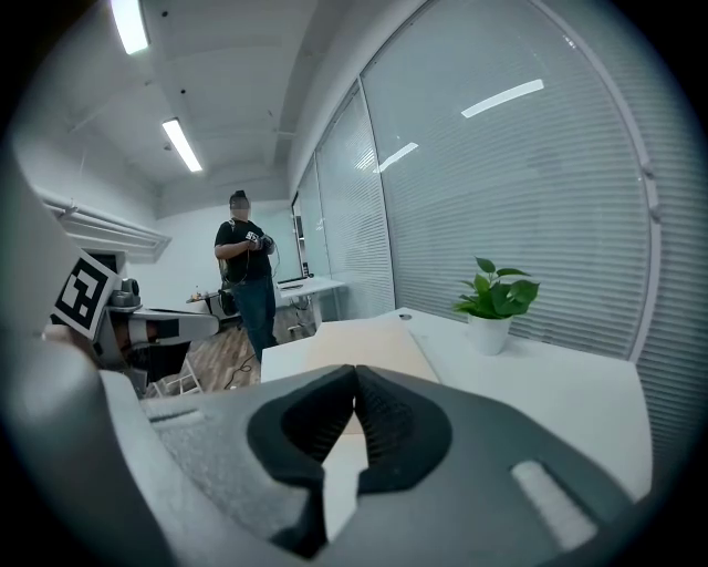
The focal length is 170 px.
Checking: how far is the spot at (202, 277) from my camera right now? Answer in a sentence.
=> The estimated depth of the spot at (202, 277) from the camera is 2.66 meters.
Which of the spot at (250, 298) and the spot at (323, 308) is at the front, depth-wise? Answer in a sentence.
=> When the spot at (250, 298) and the spot at (323, 308) are compared by distance to the camera, the closer is the spot at (250, 298).
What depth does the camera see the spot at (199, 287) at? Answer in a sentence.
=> The spot at (199, 287) has a depth from the camera of 2.63 meters.
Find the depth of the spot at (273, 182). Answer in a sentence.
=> The spot at (273, 182) is at a depth of 3.19 meters.
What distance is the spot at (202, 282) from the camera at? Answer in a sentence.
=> The spot at (202, 282) is at a depth of 2.66 meters.
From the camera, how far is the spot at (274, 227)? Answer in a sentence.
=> The z-distance from the camera to the spot at (274, 227) is 3.29 meters.
